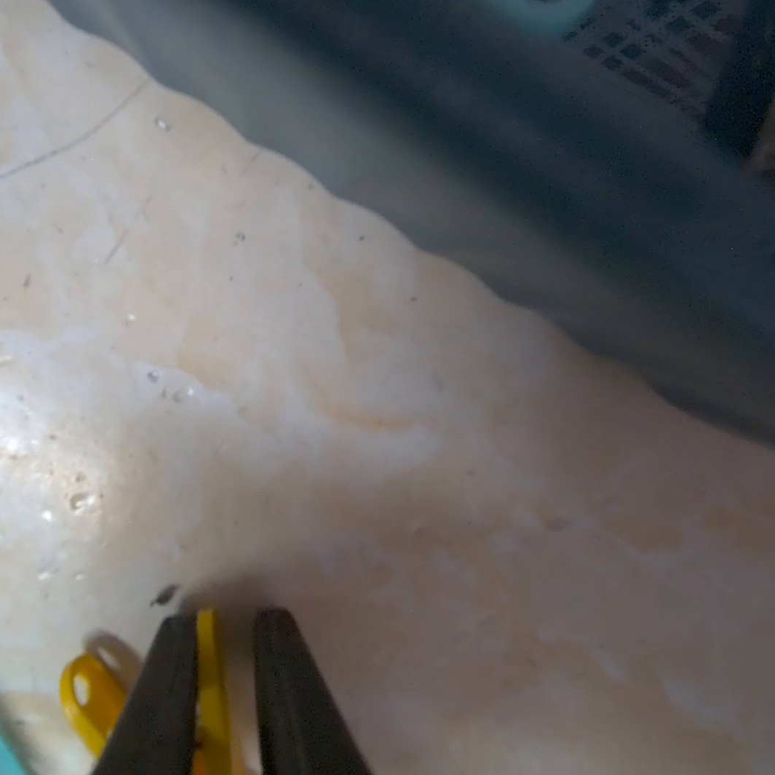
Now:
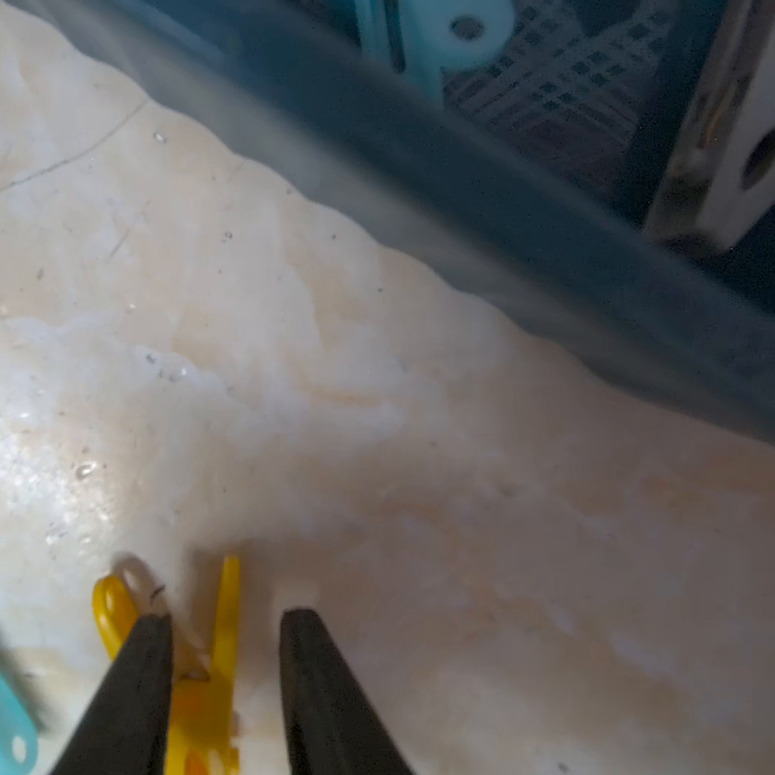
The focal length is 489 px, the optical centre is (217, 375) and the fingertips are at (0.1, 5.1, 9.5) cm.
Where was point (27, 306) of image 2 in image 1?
[12, 318]
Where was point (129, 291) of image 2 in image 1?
[128, 300]
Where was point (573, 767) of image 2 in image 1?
out of view
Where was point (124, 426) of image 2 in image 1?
[122, 452]
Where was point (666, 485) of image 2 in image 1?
[732, 518]
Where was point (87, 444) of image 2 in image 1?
[82, 471]
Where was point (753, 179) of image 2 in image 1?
out of view
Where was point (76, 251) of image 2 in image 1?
[67, 255]
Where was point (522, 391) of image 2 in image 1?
[574, 413]
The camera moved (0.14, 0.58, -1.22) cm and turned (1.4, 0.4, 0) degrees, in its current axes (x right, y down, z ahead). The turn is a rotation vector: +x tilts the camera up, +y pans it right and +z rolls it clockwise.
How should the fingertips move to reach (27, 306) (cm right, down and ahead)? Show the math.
Same point in image 1: (12, 318)
Lens distortion: small
Corrected for the turn = (12, 318) rotated by (-1.4, -0.4, 0) degrees = (9, 330)
Disparity in y = 330 - 306 = 24 px
Pixels from centre = 330 - 375 = -45 px
Depth = (focal length * move down - pixels from centre * move ahead) / disparity = (489 * 0.58 - (-45) * (-1.22)) / 24 = (283.62 - 54.9) / 24 = 228.72 / 24 = 9.5 cm
Right of the camera = (x - centre x) * depth / focal length = (27 - 217) * 9.5 / 489 = -3.7 cm
Down from the camera = (y - centre y) * depth / focal length = (306 - 375) * 9.5 / 489 = -1.3 cm
From the fingertips = (right, down, depth) - fingertips = (-3.7, -1.3, 9.5) - (0.1, 5.1, 9.5) = (-3.8, -6.4, 0.0) cm
Is that point where the fingertips would close? no
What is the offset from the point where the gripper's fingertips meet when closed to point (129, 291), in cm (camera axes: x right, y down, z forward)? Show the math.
Same point in image 1: (128, 300)
Lens distortion: small
Corrected for the turn = (128, 300) rotated by (-1.4, -0.4, 0) degrees = (125, 312)
Disparity in y = 312 - 291 = 21 px
Pixels from centre = 312 - 375 = -63 px
Depth = (focal length * move down - pixels from centre * move ahead) / disparity = (489 * 0.58 - (-63) * (-1.22)) / 21 = (283.62 - 76.86) / 21 = 206.76 / 21 = 9.8 cm
Right of the camera = (x - centre x) * depth / focal length = (129 - 217) * 9.8 / 489 = -1.8 cm
Down from the camera = (y - centre y) * depth / focal length = (291 - 375) * 9.8 / 489 = -1.7 cm
From the fingertips = (right, down, depth) - fingertips = (-1.8, -1.7, 9.8) - (0.1, 5.1, 9.5) = (-1.9, -6.8, 0.3) cm
Is that point where the fingertips would close? no
